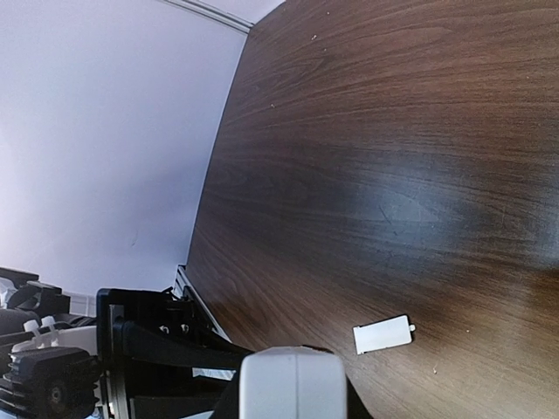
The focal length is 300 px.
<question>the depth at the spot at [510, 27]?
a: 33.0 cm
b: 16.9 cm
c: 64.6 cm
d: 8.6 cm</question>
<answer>b</answer>
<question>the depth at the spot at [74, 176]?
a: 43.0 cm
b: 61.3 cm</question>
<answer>b</answer>
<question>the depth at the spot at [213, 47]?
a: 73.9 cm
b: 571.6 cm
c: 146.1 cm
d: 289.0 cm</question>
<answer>a</answer>
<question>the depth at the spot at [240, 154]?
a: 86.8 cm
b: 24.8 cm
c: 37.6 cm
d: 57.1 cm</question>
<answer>d</answer>
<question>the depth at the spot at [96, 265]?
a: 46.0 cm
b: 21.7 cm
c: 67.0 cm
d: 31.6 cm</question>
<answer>c</answer>
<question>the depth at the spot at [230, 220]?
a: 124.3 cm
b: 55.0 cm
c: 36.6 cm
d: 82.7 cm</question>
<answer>b</answer>
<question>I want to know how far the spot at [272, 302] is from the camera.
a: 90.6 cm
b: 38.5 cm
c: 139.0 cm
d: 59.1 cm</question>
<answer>b</answer>
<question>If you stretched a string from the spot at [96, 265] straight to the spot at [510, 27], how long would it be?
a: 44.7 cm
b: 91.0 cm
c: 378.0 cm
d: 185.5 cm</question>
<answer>b</answer>
